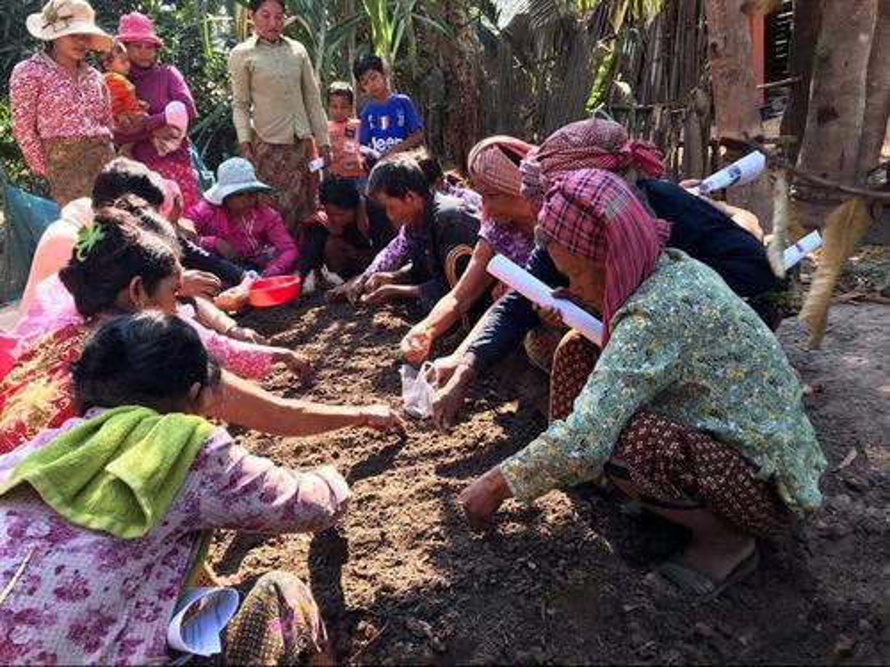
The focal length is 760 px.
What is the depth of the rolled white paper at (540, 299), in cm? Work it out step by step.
Edges: (489, 260), (603, 336)
Actual size ≈ 41.5 cm
Apparent size = sqrt((603 - 489)^2 + (336 - 260)^2) = 137 px
Depth = focal length * actual size / apparent size = 760 * 41.5 / 137 = 230.2 cm
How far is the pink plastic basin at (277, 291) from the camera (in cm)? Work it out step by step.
Edges: (248, 294), (299, 287)
Actual size ≈ 25.4 cm
Apparent size = sqrt((299 - 248)^2 + (294 - 287)^2) = 51 px
Depth = focal length * actual size / apparent size = 760 * 25.4 / 51 = 378.5 cm
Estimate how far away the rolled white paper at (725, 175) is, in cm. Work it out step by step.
Edges: (693, 194), (765, 154)
Actual size ≈ 26.6 cm
Apparent size = sqrt((765 - 693)^2 + (194 - 154)^2) = 82 px
Depth = focal length * actual size / apparent size = 760 * 26.6 / 82 = 246.5 cm
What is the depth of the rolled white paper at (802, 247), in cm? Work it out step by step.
Edges: (782, 263), (821, 234)
Actual size ≈ 13.8 cm
Apparent size = sqrt((821 - 782)^2 + (263 - 234)^2) = 49 px
Depth = focal length * actual size / apparent size = 760 * 13.8 / 49 = 214.0 cm
